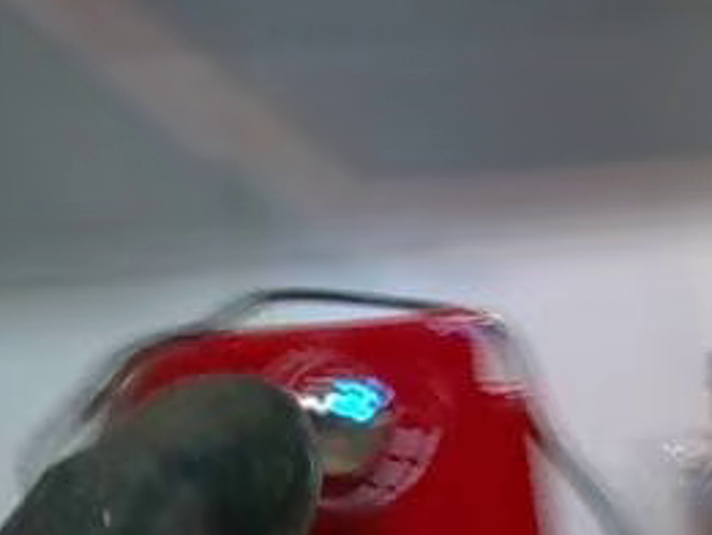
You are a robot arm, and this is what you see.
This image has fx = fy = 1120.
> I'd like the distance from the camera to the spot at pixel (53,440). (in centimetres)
about 73.9 centimetres
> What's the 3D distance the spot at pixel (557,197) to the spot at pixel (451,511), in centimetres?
about 32.9 centimetres
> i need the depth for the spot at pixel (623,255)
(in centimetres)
about 78.4 centimetres
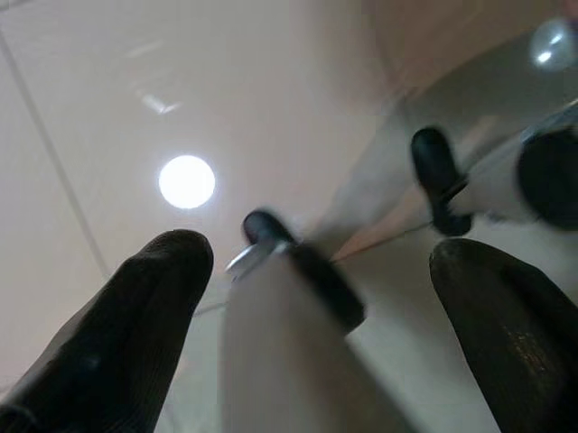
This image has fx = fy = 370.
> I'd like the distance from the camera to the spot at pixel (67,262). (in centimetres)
about 62.8 centimetres
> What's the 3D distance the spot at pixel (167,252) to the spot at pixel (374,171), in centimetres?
about 57.3 centimetres
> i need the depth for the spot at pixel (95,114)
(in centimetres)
about 60.2 centimetres
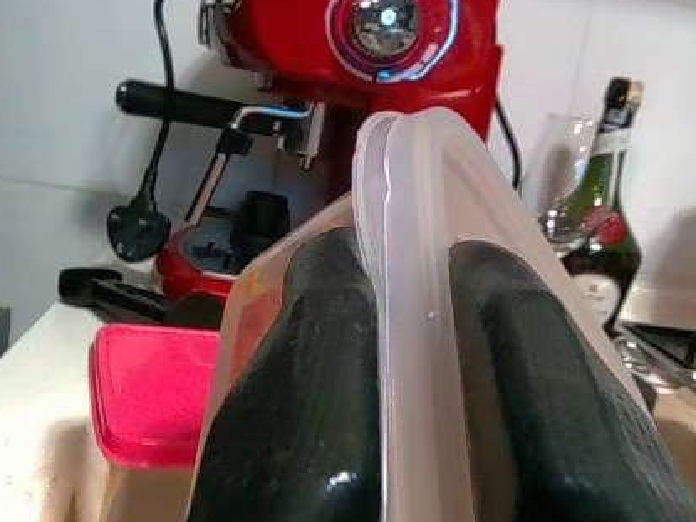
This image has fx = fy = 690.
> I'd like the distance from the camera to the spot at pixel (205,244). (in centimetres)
about 57.0 centimetres
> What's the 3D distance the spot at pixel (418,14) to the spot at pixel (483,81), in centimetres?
about 6.8 centimetres
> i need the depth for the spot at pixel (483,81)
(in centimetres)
about 46.9 centimetres
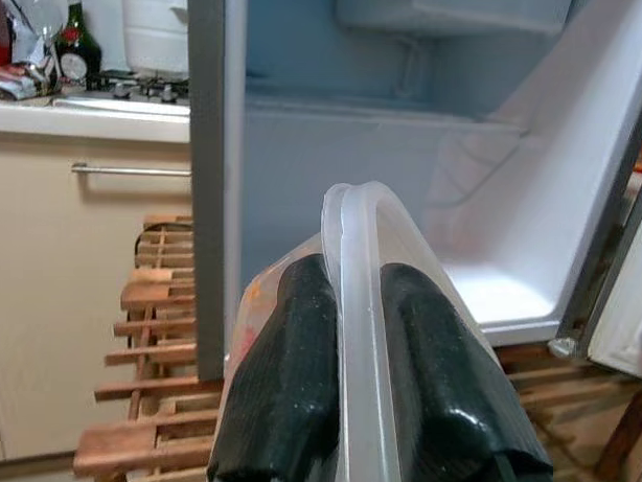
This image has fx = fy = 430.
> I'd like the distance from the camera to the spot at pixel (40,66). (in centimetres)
about 78.6 centimetres
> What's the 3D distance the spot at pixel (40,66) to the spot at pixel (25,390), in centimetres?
about 62.2 centimetres
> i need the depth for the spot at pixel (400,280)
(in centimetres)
about 8.3 centimetres
